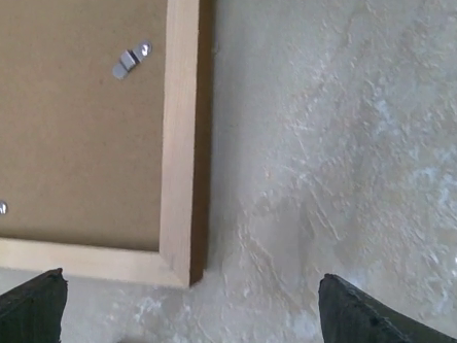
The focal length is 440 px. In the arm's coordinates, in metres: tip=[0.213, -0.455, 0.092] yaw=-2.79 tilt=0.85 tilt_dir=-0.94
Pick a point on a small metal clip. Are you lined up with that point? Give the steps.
Small metal clip: at (132, 57)
Where the gripper would land, going straight down: (241, 256)
Error right in the image ≈ -0.055 m
Error up in the image ≈ 0.099 m
Image right, in the arm's axes = (cos(yaw), sin(yaw)) = (cos(-2.79), sin(-2.79)) = (-0.939, -0.344)
Image up, in the arm's axes = (-sin(yaw), cos(yaw)) = (0.344, -0.939)
Move = error right × image right + error up × image up = -0.055 × (-0.939, -0.344) + 0.099 × (0.344, -0.939) = (0.086, -0.074) m
Target = tip + move = (0.213, -0.455) + (0.086, -0.074) = (0.299, -0.529) m
Distance to move = √(0.086² + (-0.074)²) = 0.113 m
Lined up (within 0.02 m)? 0.113 ≥ 0.02, so no
